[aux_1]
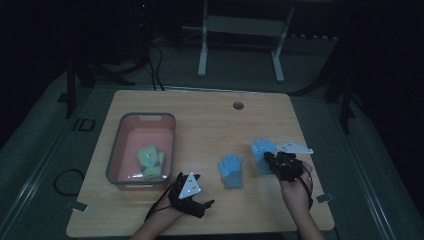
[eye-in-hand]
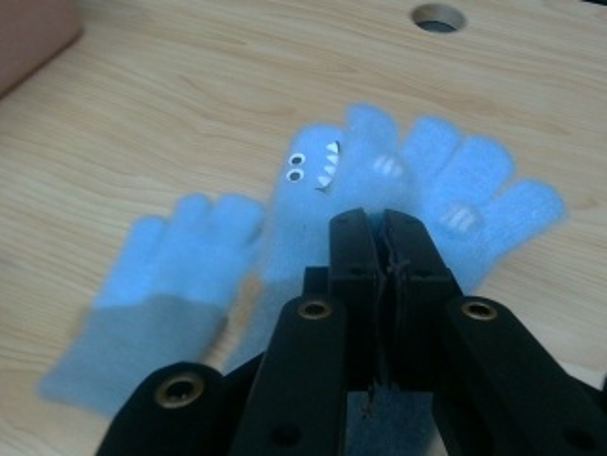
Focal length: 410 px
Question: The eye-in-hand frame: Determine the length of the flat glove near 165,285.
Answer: 12.7 cm

